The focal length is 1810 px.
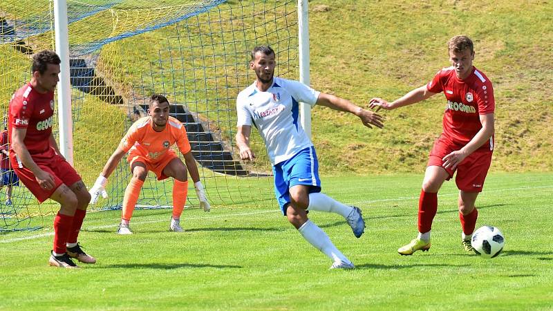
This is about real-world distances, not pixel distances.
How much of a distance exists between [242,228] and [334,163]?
1421 inches

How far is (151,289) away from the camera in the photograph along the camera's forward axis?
1421 centimetres

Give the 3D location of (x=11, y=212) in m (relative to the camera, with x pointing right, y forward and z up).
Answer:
(-4.36, 29.78, -0.94)

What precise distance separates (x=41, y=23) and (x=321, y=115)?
124 feet

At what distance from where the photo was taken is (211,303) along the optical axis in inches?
504

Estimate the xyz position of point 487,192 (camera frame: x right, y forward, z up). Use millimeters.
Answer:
(4279, 36656, -749)

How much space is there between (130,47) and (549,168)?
2029 cm

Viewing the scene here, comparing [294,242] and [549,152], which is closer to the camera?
[294,242]

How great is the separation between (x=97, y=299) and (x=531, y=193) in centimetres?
2235

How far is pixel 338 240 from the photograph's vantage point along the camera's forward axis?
68.8 feet

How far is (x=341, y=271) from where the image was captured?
15.6 meters

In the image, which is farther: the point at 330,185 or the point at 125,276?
the point at 330,185

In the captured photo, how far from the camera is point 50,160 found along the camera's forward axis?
17094 mm

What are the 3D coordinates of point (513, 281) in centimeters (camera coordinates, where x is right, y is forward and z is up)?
(190, 1448, -101)

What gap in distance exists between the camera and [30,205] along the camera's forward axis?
33687 millimetres

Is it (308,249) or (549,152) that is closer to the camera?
(308,249)

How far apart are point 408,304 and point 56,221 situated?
5.48 metres

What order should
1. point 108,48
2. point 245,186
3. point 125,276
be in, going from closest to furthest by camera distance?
point 125,276 < point 108,48 < point 245,186

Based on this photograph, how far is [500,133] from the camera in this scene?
6669cm

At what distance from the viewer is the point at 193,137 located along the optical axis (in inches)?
2088

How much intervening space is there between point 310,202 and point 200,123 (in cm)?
3200

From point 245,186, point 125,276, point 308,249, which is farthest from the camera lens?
point 245,186

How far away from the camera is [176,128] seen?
24.7 meters
